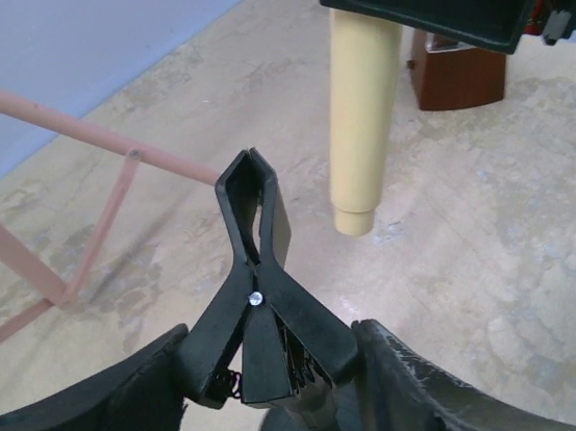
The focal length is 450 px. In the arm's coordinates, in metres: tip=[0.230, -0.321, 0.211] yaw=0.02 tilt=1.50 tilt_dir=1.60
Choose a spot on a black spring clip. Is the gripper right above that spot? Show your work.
Black spring clip: pixel (254, 239)
Going straight down, the gripper lands at: (278, 329)
Gap right in the picture ≈ -0.002 m
Gap up in the picture ≈ 0.018 m
Picture right, in the arm's axes = (cos(yaw), sin(yaw)) = (cos(0.02), sin(0.02)) = (1.000, 0.020)
Picture up, in the arm's axes = (-sin(yaw), cos(yaw)) = (-0.020, 1.000)
Move = gap right · picture right + gap up · picture up = -0.002 · (1.000, 0.020) + 0.018 · (-0.020, 1.000) = (-0.002, 0.018) m
Goal = tip + move = (0.230, -0.321) + (-0.002, 0.018) = (0.228, -0.303) m
Length of the move = √((-0.002)² + 0.018²) = 0.018 m
Lined up (within 0.02 m)? 0.018 < 0.02, so yes
